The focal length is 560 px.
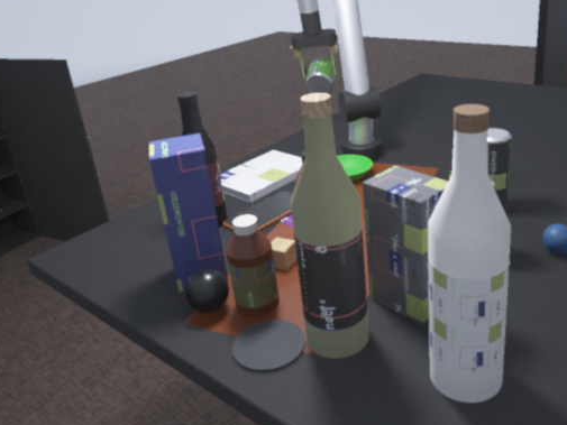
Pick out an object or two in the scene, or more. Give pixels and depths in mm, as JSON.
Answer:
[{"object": "coaster", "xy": [268, 345], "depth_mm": 684}, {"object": "bottle", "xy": [328, 241], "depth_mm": 584}, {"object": "can", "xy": [320, 76], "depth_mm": 1416}, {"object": "block", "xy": [283, 252], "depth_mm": 813}]

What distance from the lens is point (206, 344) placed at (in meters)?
0.71

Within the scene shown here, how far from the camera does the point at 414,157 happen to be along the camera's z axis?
3.740 ft

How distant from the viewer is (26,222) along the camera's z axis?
8.518 ft

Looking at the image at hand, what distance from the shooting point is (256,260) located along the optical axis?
2.312 ft

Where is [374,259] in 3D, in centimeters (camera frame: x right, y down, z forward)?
(11.6, 5.9, 70.9)

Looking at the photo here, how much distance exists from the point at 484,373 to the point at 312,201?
243mm

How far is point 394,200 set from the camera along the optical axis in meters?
0.64

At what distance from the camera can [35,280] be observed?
7.398ft

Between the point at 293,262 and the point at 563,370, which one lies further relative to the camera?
the point at 293,262

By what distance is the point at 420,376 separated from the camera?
615 mm

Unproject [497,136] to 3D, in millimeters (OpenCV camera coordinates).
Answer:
(335, -119, 843)

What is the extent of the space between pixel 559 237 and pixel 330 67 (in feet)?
2.84

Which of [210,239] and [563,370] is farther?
[210,239]

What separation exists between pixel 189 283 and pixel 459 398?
36.0cm

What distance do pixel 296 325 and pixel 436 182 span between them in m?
0.25

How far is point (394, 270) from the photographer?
2.252 ft
